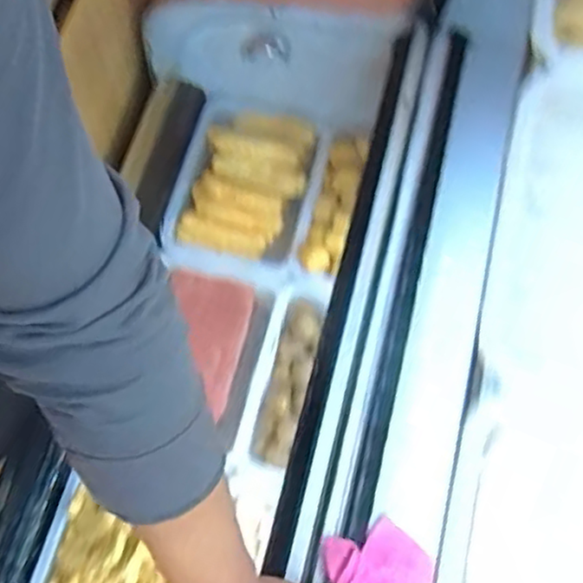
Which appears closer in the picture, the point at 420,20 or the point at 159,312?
the point at 159,312

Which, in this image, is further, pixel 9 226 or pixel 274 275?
pixel 274 275

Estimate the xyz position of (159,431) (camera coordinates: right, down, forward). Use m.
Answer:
(-0.073, 0.076, 0.376)

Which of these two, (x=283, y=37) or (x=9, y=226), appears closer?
(x=9, y=226)

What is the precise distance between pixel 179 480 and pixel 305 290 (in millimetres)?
505

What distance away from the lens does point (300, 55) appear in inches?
32.87

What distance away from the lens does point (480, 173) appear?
31.80 inches

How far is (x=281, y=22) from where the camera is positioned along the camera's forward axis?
0.792 metres

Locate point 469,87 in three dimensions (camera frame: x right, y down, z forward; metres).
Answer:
(0.195, -0.225, 0.758)

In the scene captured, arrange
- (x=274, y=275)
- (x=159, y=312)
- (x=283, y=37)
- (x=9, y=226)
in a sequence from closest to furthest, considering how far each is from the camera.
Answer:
1. (x=9, y=226)
2. (x=159, y=312)
3. (x=283, y=37)
4. (x=274, y=275)

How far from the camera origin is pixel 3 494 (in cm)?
82.1

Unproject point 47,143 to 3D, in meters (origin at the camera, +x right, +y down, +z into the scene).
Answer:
(-0.097, -0.059, 0.261)

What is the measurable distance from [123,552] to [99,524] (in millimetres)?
42

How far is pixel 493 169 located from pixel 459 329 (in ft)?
0.669

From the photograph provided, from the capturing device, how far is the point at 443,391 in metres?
0.875

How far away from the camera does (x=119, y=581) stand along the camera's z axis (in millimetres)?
771

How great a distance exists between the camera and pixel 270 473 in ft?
2.709

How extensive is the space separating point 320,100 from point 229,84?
142 millimetres

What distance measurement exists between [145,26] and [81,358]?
68.6 centimetres

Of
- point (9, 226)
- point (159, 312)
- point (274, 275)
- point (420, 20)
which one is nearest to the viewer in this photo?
point (9, 226)

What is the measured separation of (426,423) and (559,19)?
52.0 centimetres

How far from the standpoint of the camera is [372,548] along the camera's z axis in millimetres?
582

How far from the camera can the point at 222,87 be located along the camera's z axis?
962 mm
